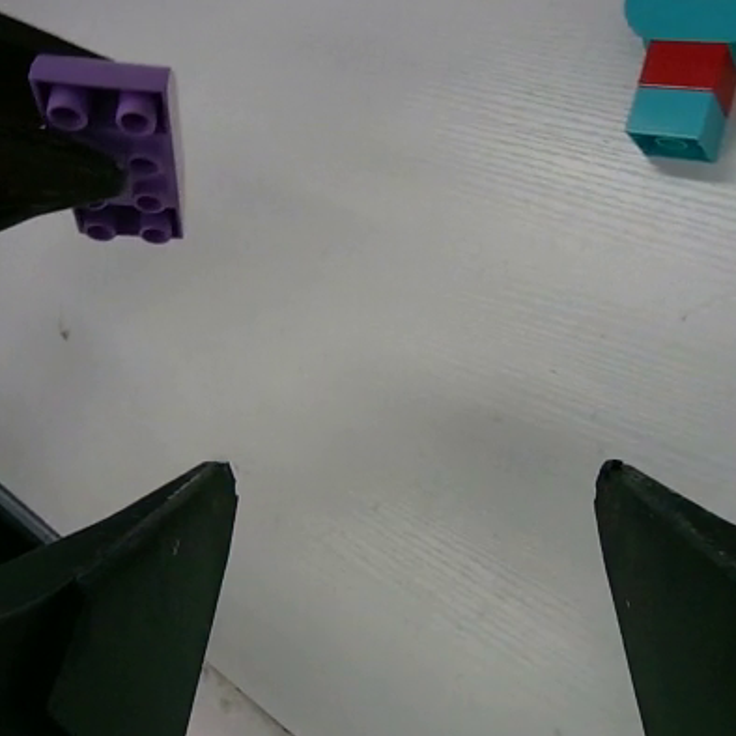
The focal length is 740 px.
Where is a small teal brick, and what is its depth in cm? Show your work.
Location: (673, 124)
Opposite edges: (629, 119), (723, 127)
Span in pixels = √((723 − 629)² + (127 − 119)²) = 94 px
Real span ≈ 3.9 cm
Distance from the camera = focal length × real span / span in pixels = 740 × 3.9 / 94 = 30.7 cm
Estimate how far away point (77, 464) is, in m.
0.533
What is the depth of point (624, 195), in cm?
33.2
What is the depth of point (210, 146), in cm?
47.9
